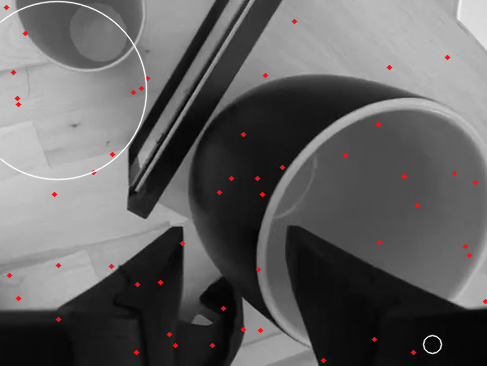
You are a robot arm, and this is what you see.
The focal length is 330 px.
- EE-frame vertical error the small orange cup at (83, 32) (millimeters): up by 85
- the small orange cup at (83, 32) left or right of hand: left
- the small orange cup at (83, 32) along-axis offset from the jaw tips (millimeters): 222
